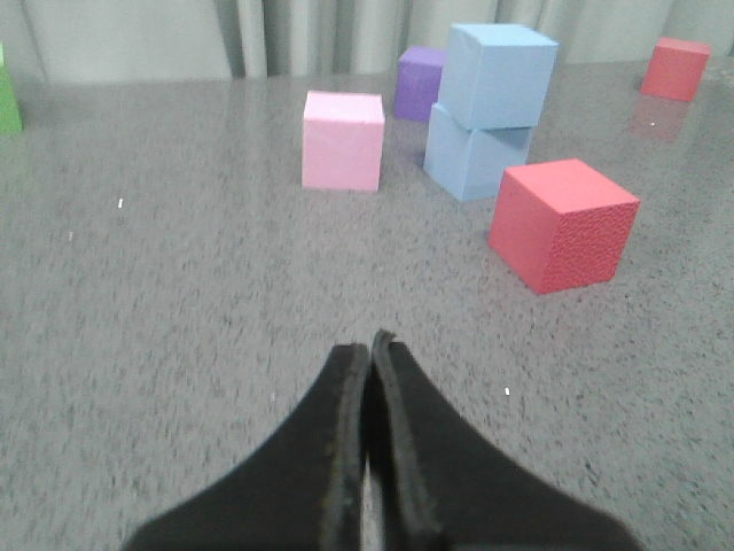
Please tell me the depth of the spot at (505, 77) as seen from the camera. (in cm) 40.3 cm
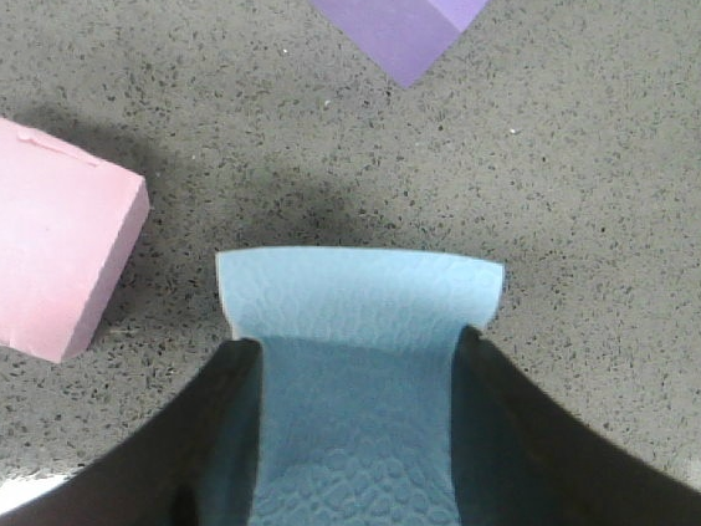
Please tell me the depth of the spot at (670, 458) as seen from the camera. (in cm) 30.1 cm
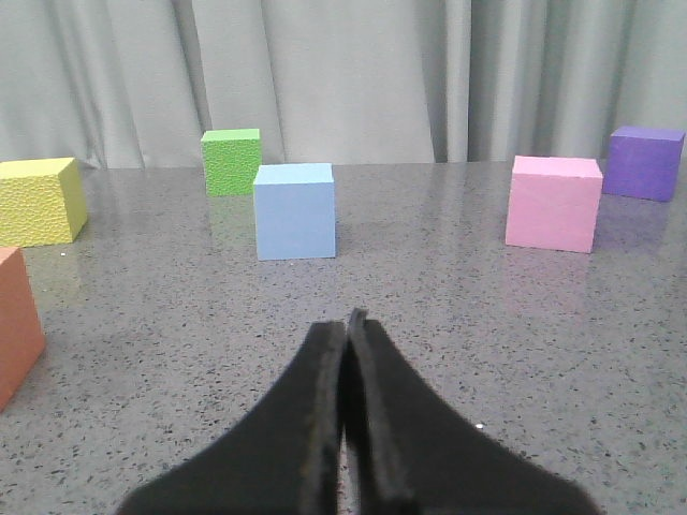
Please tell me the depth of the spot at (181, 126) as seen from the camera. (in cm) 67.6 cm
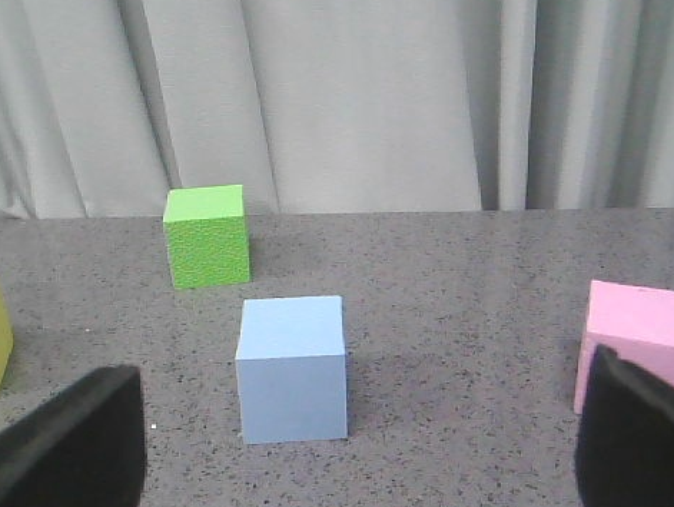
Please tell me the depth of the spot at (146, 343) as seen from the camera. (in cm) 50.1 cm
